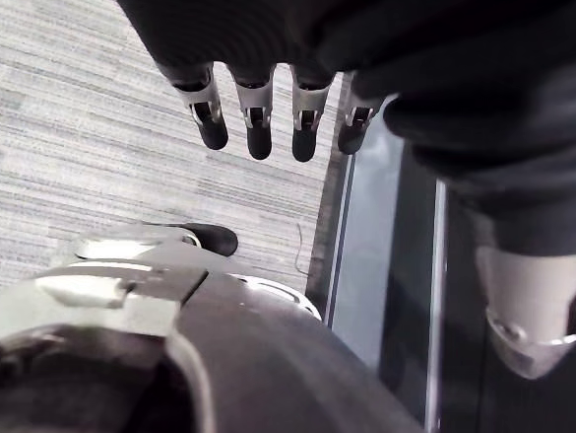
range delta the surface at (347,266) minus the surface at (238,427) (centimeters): 41.8
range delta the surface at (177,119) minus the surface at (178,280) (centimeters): 45.7
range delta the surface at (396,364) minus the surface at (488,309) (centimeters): 39.4
